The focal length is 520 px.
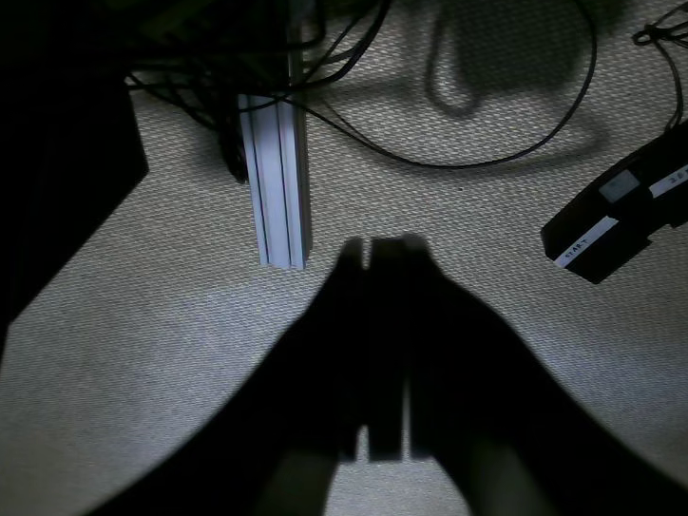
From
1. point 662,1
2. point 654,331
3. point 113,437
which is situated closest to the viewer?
point 662,1

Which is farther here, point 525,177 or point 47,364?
point 47,364

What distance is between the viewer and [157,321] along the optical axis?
2.887 feet

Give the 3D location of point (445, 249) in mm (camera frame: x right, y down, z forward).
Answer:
(149, -12, 753)

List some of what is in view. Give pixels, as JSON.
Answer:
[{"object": "aluminium profile leg", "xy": [279, 188]}]

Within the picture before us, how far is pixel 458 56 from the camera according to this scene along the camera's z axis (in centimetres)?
60.6

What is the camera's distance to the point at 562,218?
0.69 m

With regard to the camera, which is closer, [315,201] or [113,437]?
[315,201]

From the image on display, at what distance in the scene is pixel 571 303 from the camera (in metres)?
0.77

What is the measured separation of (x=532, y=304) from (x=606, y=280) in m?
0.11

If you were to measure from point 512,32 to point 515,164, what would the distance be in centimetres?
16.0

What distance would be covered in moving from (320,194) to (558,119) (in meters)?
0.32

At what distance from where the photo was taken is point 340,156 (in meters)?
0.69

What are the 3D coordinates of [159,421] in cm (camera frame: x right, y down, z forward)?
(-35.4, 31.7, 103.1)

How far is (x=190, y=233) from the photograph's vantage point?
77.7 cm

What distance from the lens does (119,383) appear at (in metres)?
0.98

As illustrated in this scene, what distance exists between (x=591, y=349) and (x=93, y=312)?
2.665ft

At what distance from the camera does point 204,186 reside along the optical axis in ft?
2.40
